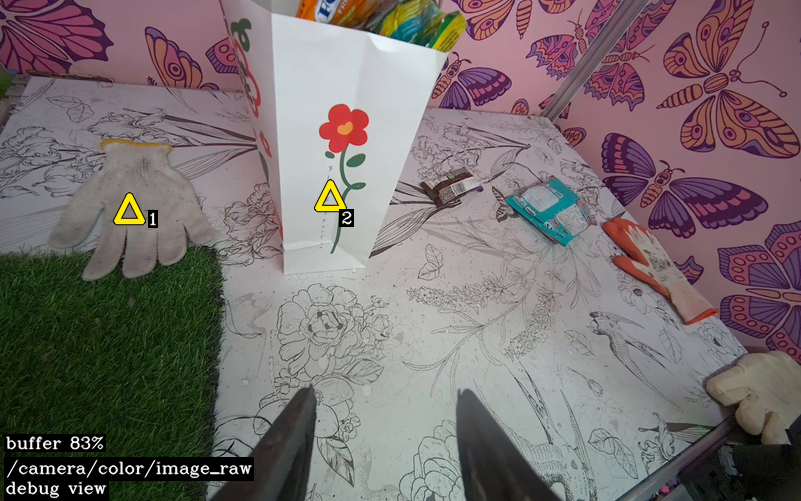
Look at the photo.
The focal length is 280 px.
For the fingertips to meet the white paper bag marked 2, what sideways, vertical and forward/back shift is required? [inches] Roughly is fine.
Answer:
2 inches left, then 0 inches up, then 8 inches forward
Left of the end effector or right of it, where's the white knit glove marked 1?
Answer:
left
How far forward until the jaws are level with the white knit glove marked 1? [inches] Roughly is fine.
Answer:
approx. 10 inches
